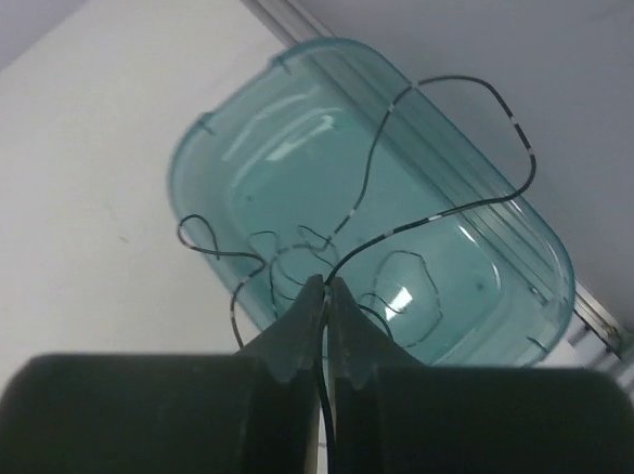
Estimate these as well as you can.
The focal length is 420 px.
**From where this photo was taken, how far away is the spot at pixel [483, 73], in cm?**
About 34.0 cm.

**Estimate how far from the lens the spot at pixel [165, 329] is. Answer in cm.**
About 47.3 cm.

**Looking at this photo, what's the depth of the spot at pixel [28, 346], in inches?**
About 19.1 in.

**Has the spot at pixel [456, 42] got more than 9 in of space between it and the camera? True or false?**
True.

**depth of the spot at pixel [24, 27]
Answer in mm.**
About 536 mm.

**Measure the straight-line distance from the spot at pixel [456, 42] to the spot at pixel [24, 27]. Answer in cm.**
About 53.2 cm.

